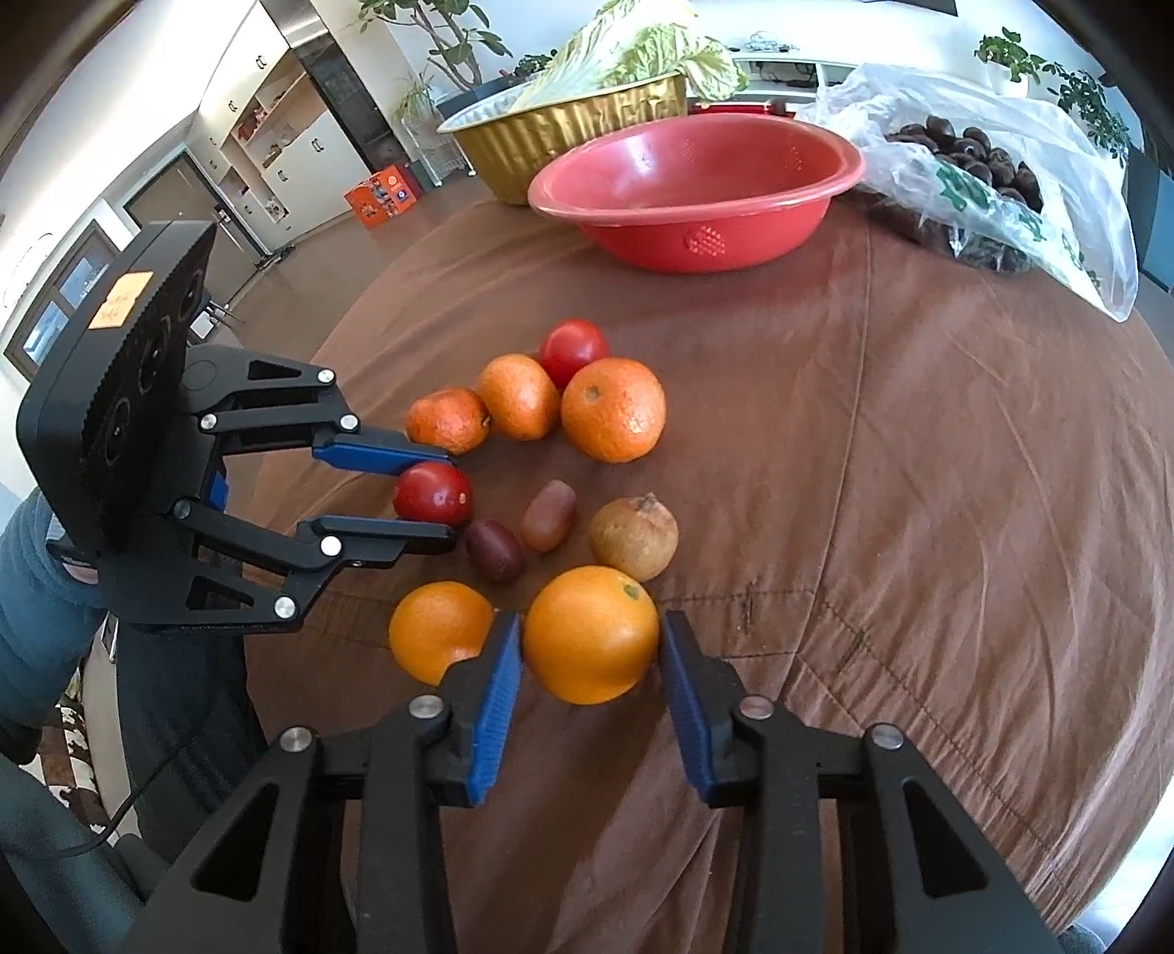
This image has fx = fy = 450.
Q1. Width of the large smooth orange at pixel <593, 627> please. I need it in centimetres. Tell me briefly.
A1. Something like 3.7 cm.

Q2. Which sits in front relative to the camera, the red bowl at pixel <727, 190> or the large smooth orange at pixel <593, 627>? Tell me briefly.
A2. Pretty sure it's the large smooth orange.

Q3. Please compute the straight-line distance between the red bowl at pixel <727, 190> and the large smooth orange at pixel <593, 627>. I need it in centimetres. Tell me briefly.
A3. I'd say 30.4 cm.

